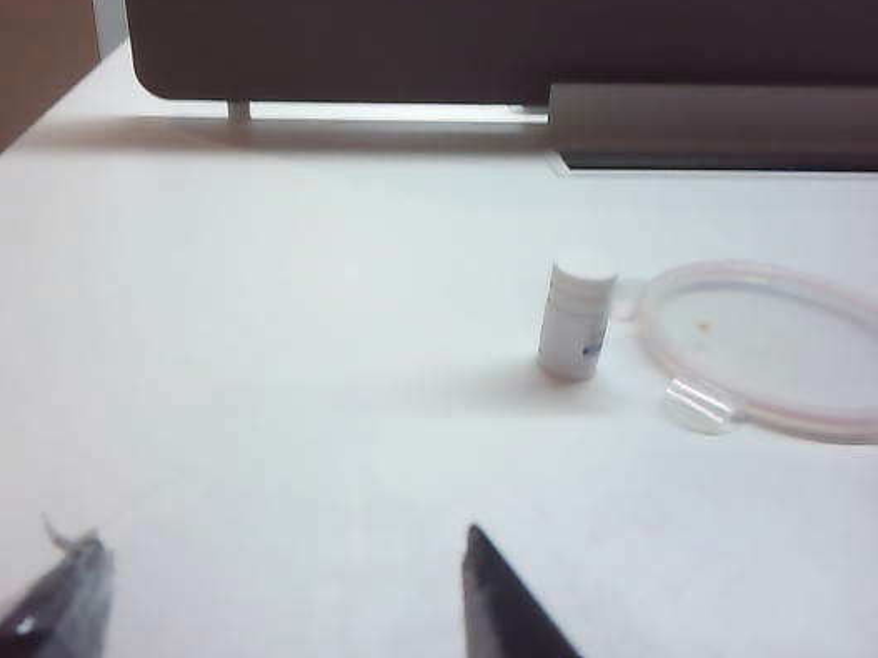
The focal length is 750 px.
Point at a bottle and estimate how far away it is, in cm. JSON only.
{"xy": [580, 284], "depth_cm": 38.4}
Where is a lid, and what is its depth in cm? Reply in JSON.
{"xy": [762, 342], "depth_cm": 44.9}
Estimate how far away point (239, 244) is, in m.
0.548
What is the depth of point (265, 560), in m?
0.303
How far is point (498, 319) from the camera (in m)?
0.465
